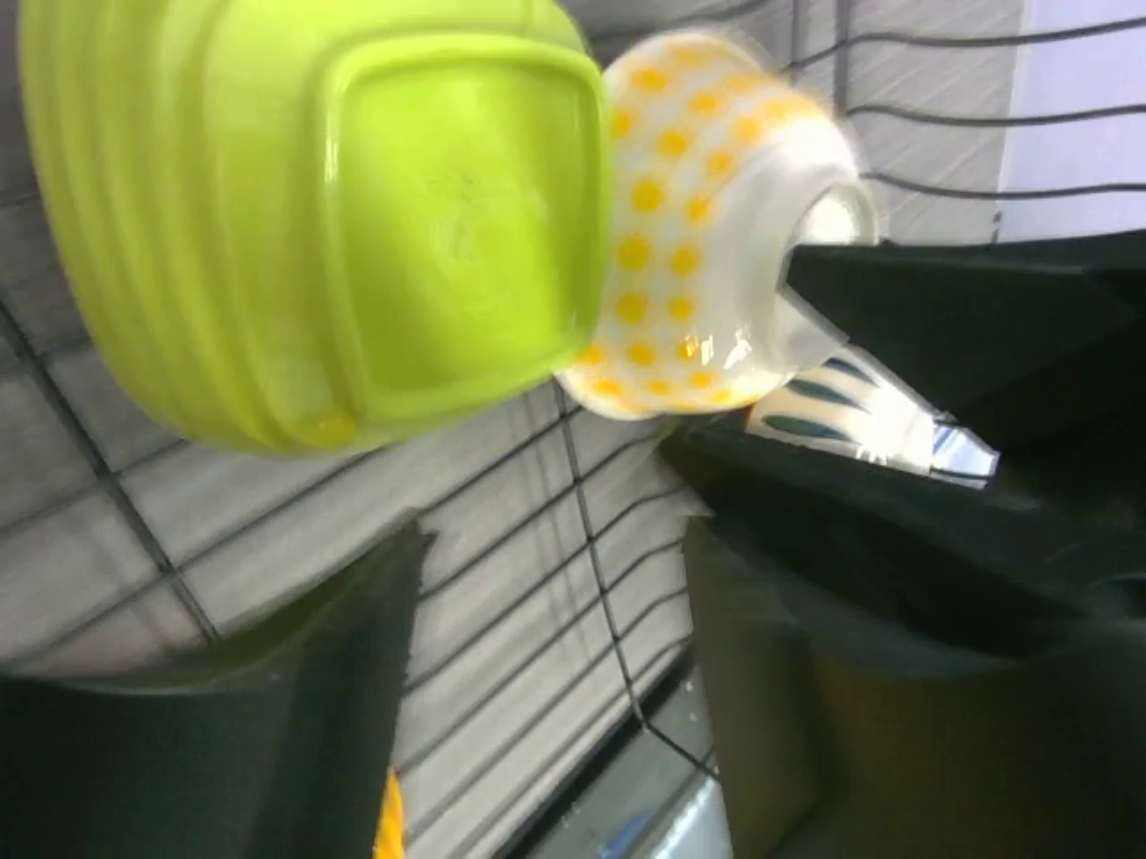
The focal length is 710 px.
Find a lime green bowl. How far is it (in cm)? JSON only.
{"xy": [328, 213], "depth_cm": 10.0}
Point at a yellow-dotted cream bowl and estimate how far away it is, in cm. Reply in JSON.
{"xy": [738, 170], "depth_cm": 17.6}
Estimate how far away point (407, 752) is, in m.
0.25
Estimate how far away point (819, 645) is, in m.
0.08
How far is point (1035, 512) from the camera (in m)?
0.11
